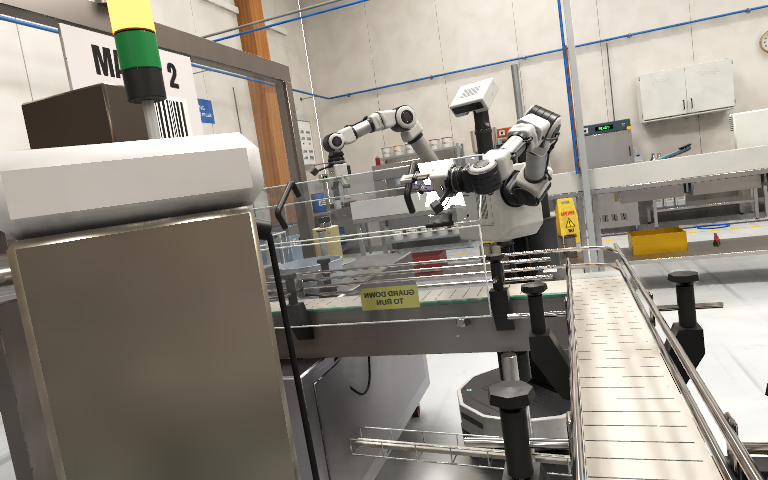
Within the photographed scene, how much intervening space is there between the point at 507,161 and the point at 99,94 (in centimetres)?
90.4

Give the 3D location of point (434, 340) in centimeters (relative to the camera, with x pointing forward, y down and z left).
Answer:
(145.3, 27.5, -13.8)

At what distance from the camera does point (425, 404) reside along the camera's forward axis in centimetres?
273.5

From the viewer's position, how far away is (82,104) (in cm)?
110.9

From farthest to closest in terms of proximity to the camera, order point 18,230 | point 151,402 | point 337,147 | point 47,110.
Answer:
point 337,147 → point 47,110 → point 151,402 → point 18,230

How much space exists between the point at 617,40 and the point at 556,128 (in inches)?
287.06

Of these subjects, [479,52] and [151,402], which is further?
[479,52]

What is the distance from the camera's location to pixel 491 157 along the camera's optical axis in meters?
1.267

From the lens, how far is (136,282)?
1.807 feet

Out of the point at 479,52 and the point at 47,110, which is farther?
the point at 479,52

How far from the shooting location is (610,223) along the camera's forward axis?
7343mm

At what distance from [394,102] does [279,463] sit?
852.0 centimetres

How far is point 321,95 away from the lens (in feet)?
30.003

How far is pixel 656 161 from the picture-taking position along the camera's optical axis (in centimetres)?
401.8

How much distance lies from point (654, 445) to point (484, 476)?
5.170 ft

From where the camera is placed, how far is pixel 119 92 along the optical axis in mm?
1122

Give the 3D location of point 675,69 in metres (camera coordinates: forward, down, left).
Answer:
(7.121, -2.284, -3.906)

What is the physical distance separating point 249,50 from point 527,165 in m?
6.424

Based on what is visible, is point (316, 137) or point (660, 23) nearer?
point (660, 23)

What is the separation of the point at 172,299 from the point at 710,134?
334.29 inches

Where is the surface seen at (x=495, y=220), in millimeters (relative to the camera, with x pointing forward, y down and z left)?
(1908, -70, -400)

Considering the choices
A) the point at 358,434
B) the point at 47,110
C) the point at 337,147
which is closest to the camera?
the point at 47,110

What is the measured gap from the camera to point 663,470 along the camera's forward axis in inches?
21.55
